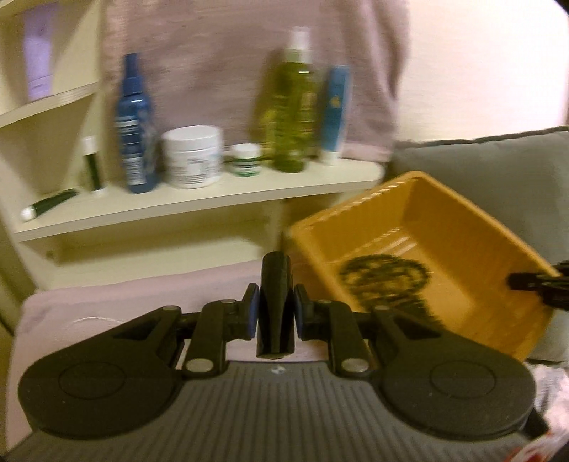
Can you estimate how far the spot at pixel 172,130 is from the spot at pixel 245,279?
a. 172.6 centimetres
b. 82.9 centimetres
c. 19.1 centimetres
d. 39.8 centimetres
c. 19.1 centimetres
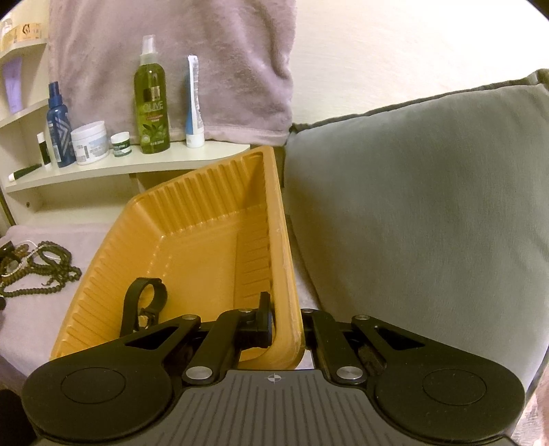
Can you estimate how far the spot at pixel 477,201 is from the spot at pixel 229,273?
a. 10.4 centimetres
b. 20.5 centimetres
b. 20.5 centimetres
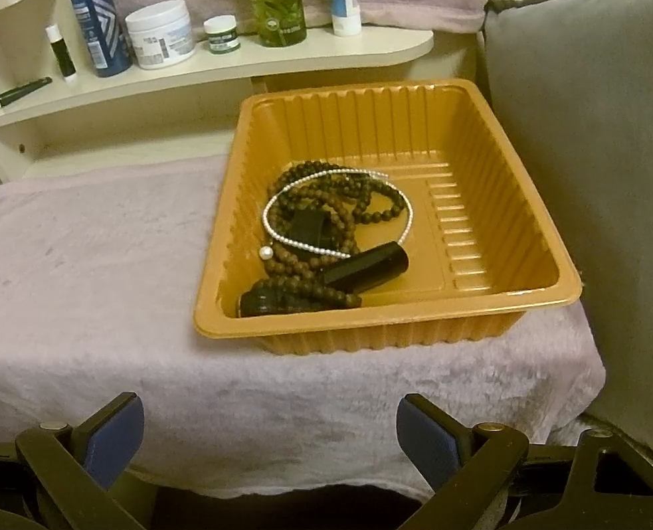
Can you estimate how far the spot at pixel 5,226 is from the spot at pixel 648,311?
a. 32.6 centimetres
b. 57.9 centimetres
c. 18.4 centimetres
b. 57.9 centimetres
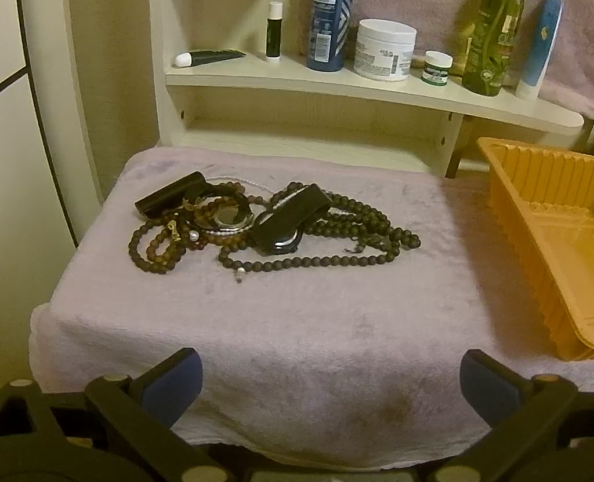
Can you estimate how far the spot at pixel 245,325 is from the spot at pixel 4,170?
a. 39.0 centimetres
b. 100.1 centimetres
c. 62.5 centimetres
a. 39.0 centimetres
